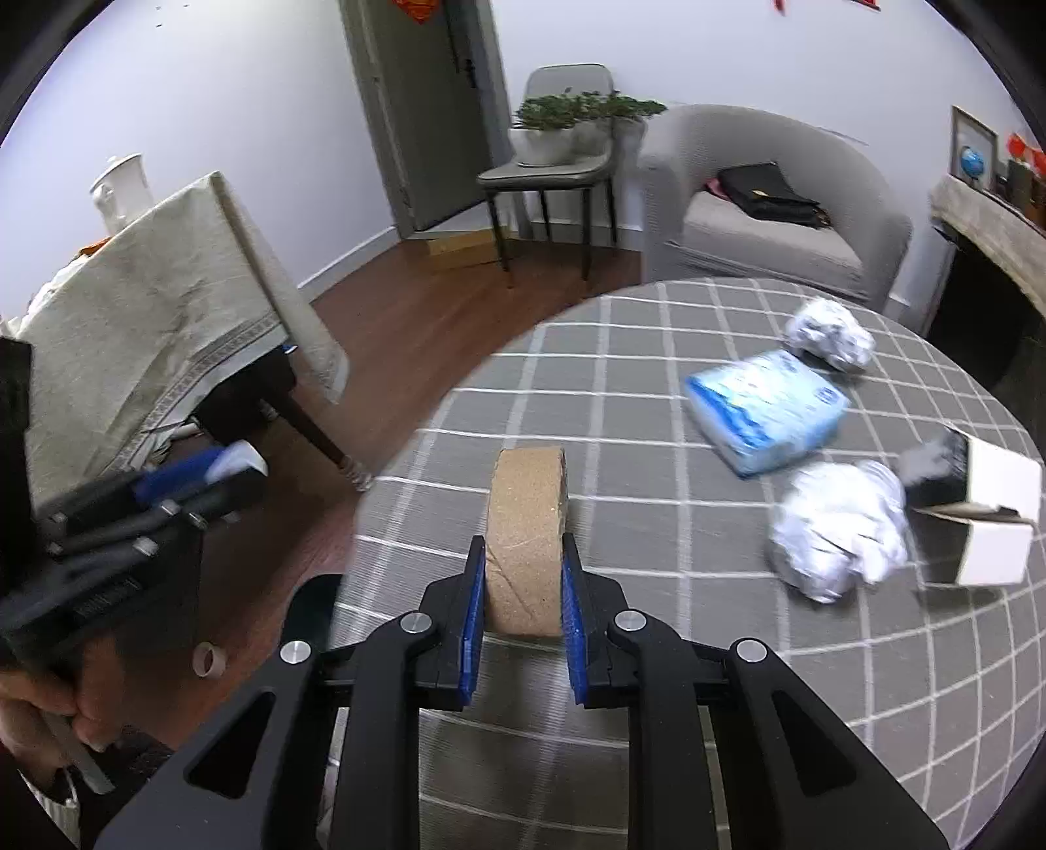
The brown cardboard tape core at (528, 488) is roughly 20 mm across.
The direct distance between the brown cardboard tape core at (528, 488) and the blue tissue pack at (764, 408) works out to 122 mm.
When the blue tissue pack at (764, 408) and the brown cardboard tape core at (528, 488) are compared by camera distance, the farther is the blue tissue pack.
